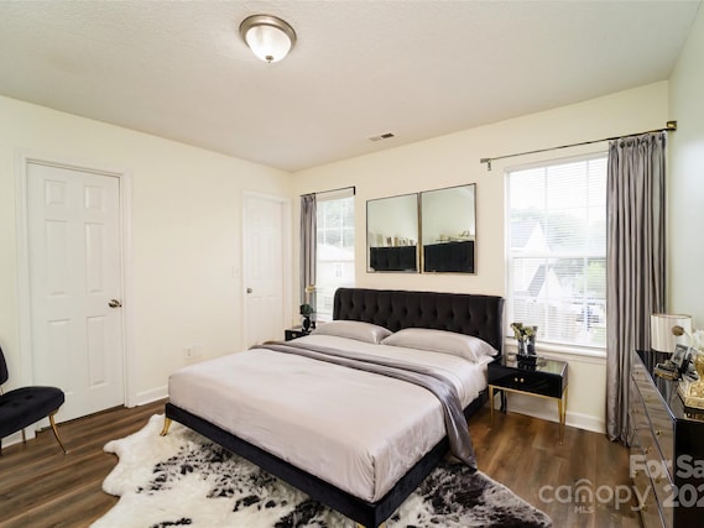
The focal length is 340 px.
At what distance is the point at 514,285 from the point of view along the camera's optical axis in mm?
3275

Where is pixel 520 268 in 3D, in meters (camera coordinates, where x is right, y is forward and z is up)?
(1.63, 3.24, -0.05)

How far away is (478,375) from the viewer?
9.13 ft

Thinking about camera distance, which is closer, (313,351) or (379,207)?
(313,351)

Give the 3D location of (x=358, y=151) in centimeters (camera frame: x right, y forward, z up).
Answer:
(8, 414, 137)

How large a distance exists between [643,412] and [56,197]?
4597 mm

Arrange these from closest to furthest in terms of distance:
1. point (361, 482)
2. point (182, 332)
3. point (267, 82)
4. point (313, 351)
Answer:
point (361, 482) → point (267, 82) → point (313, 351) → point (182, 332)

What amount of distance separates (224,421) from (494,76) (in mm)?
3021

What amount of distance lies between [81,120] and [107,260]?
130cm

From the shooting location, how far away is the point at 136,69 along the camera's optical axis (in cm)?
240

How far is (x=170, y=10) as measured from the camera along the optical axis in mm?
1829

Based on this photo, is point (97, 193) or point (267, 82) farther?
point (97, 193)

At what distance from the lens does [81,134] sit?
10.5 feet

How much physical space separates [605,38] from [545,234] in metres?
1.55

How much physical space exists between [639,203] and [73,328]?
4.93 meters

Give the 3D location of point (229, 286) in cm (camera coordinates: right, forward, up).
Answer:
(-154, 436, -28)

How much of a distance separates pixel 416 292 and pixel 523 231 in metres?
1.25

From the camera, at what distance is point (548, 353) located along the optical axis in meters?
3.02

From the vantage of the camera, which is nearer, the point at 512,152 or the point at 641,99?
the point at 641,99

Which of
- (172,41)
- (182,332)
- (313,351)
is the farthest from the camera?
(182,332)

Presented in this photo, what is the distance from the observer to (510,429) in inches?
112

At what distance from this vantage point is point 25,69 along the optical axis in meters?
2.42

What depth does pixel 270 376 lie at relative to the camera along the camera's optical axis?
7.97ft
